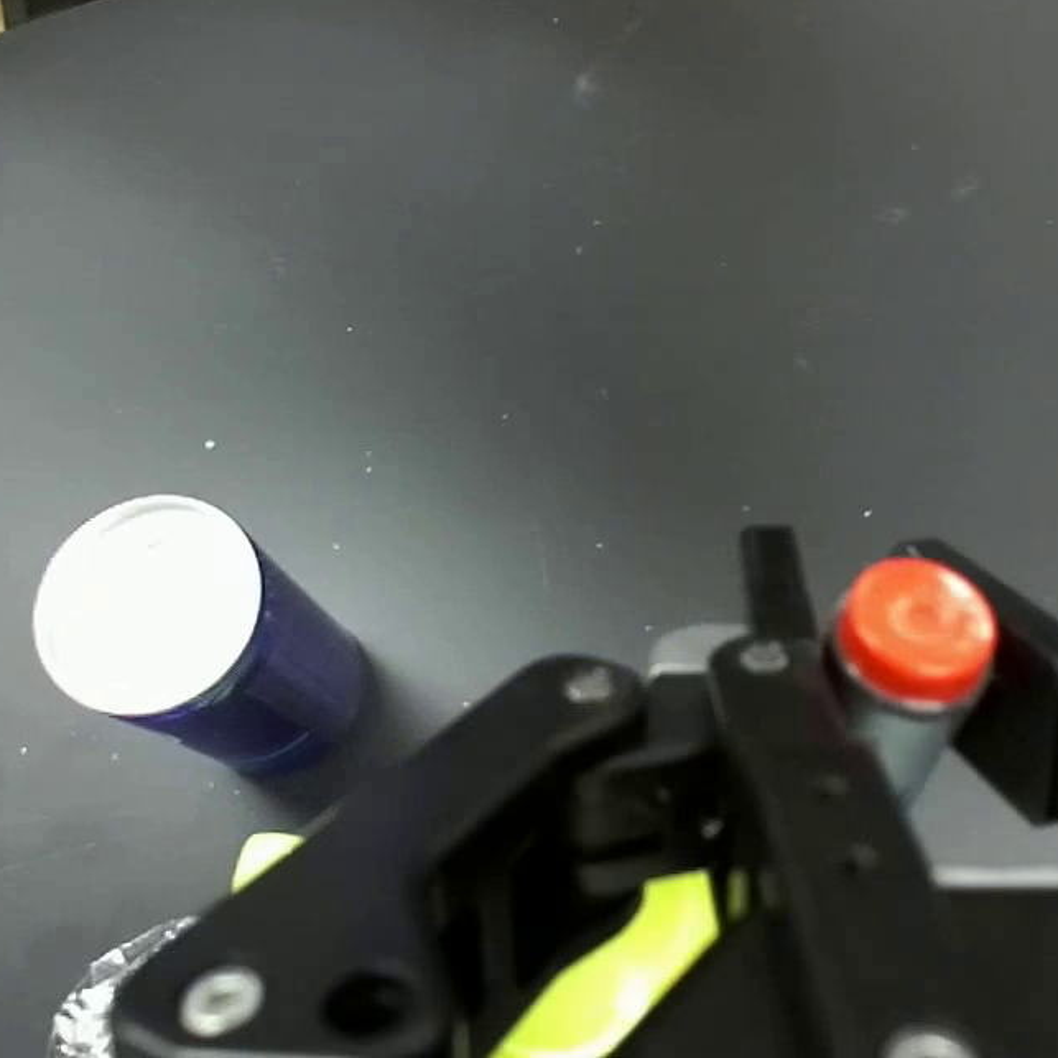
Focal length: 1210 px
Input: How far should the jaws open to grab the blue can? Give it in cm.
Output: About 4.8 cm.
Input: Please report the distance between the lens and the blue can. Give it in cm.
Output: About 27.0 cm.
